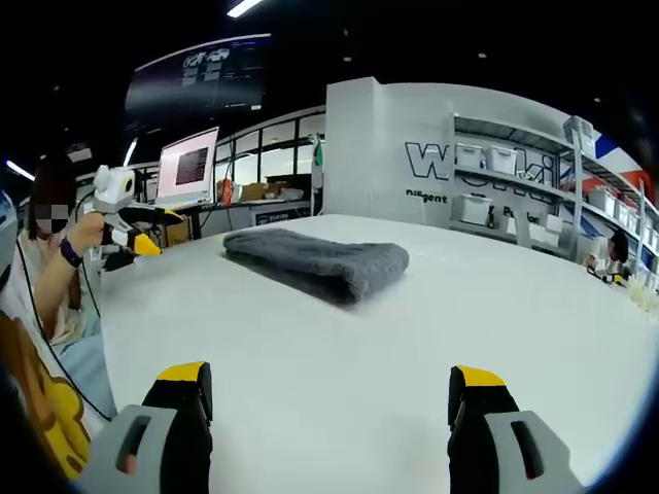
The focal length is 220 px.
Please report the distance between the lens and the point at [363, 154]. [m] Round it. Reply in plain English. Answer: Seen from the camera, the point at [363, 154] lies at a depth of 2.43 m.
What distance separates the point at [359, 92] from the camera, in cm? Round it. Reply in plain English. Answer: The point at [359, 92] is at a depth of 216 cm.
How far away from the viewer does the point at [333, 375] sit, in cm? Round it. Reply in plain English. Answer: From the lens, the point at [333, 375] is about 17 cm away.
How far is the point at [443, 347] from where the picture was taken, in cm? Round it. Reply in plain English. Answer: The range from the camera to the point at [443, 347] is 19 cm.
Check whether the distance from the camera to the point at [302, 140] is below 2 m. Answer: No.
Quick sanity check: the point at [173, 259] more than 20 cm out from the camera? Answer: Yes.
